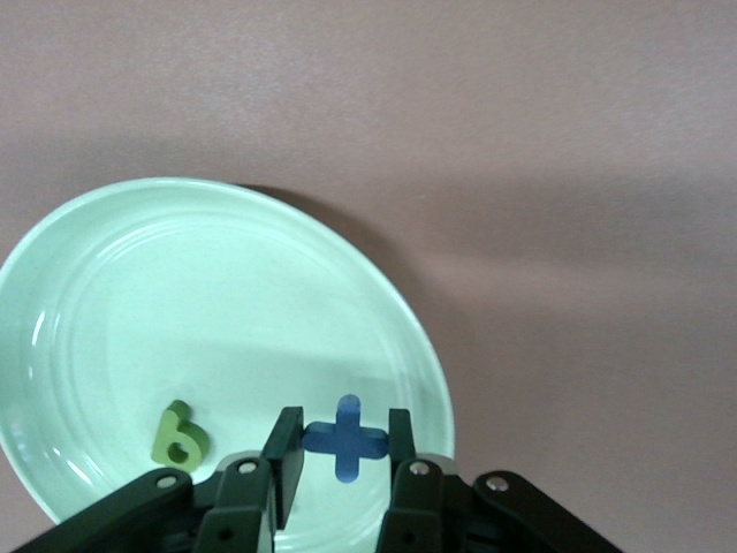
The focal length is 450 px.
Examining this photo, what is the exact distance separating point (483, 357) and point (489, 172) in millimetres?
74

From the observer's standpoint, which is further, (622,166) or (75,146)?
(75,146)

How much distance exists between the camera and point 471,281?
0.577ft

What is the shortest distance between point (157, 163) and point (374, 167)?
0.089 metres

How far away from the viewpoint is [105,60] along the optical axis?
6.72 inches

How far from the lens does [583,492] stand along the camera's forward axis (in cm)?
19.6

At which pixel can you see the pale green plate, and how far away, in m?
(173, 289), 0.190 m

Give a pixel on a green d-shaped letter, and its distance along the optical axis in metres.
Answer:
(177, 436), 0.202 metres

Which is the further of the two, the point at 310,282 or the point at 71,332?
the point at 71,332

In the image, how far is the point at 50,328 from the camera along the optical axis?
0.197 meters

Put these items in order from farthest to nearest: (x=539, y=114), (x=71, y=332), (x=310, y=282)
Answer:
(x=71, y=332)
(x=310, y=282)
(x=539, y=114)

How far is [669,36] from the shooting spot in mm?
145

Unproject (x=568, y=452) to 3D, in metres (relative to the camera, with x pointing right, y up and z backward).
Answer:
(0.085, -0.074, -0.191)

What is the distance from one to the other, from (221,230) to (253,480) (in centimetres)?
10.1

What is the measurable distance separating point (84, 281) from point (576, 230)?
0.666 ft

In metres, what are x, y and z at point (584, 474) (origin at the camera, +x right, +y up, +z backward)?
(0.093, -0.084, -0.194)

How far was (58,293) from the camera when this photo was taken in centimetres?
19.0

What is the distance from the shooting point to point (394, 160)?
16.7 cm

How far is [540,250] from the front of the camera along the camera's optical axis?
0.169m
